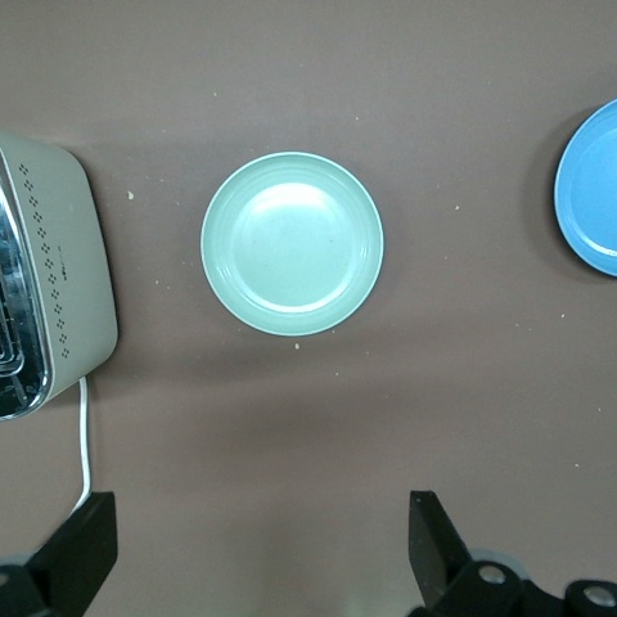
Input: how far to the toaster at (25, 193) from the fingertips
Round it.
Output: ~36 centimeters
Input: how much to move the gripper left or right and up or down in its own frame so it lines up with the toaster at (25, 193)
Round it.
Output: 21 centimeters left / 14 centimeters up
